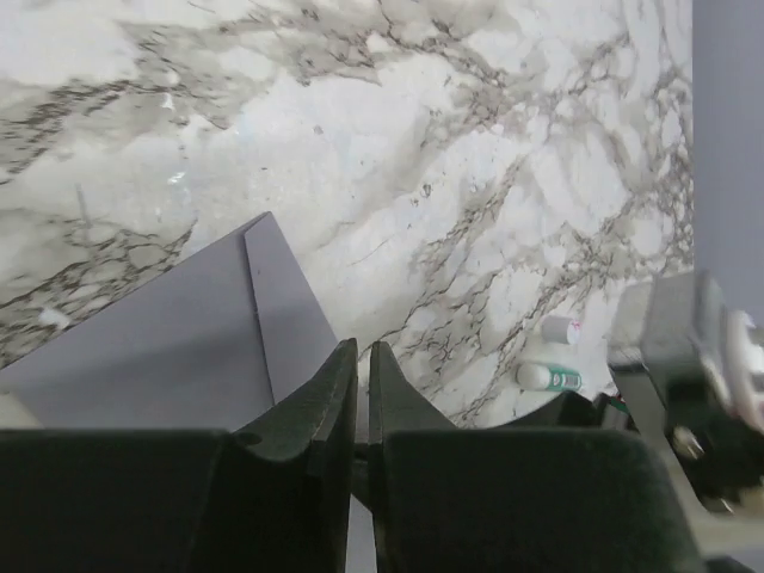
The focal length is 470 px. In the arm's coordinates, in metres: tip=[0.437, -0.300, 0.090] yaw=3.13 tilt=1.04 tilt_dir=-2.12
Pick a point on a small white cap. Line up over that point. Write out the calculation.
Small white cap: at (560, 331)
Spot straight below the gripper: (258, 330)
Error right in the picture ≈ 0.234 m
Error up in the picture ≈ -0.018 m
Picture right, in the arm's axes = (cos(yaw), sin(yaw)) = (cos(3.13), sin(3.13)) = (-1.000, 0.012)
Picture up, in the arm's axes = (-sin(yaw), cos(yaw)) = (-0.012, -1.000)
Move = error right · picture right + error up · picture up = 0.234 · (-1.000, 0.012) + (-0.018) · (-0.012, -1.000) = (-0.234, 0.021) m
Target = tip + move = (0.437, -0.300) + (-0.234, 0.021) = (0.203, -0.279) m
Distance to move = √((-0.234)² + 0.021²) = 0.235 m
Lined up before the move (within 0.02 m)? 0.235 ≥ 0.02, so no
